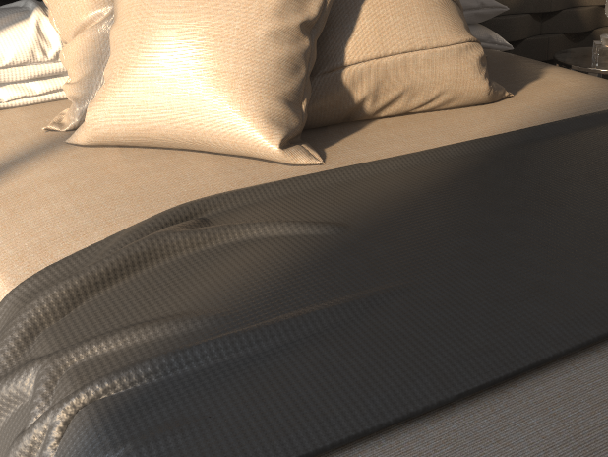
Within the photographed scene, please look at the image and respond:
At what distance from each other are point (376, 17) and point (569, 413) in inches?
43.1

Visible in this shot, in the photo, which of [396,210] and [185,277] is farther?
[396,210]

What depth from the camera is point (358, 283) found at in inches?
44.5

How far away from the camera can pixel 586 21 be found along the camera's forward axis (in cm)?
351

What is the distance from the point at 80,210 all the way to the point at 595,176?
0.88 metres

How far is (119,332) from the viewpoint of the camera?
3.53 feet

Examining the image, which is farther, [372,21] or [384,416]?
[372,21]

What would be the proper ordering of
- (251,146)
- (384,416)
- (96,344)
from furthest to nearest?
(251,146), (96,344), (384,416)

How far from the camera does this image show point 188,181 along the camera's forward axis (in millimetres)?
1546

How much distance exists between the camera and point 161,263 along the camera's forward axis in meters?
1.22

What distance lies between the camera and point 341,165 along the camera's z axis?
1598mm

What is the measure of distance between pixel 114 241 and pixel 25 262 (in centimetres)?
18

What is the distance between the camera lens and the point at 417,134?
1.77 meters

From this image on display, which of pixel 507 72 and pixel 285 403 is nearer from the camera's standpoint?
pixel 285 403

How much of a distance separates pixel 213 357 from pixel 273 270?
201 millimetres

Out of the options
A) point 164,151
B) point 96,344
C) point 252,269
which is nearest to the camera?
point 96,344

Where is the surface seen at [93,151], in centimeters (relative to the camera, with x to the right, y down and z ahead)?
(-41, -15, 173)

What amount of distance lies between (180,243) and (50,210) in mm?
372

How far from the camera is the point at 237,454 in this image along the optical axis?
2.84 ft

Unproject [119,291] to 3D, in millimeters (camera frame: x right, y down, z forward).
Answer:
(-242, 82, 1180)

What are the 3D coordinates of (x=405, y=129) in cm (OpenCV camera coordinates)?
(21, -21, 181)

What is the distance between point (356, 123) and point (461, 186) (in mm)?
483

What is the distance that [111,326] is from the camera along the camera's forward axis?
43.6 inches
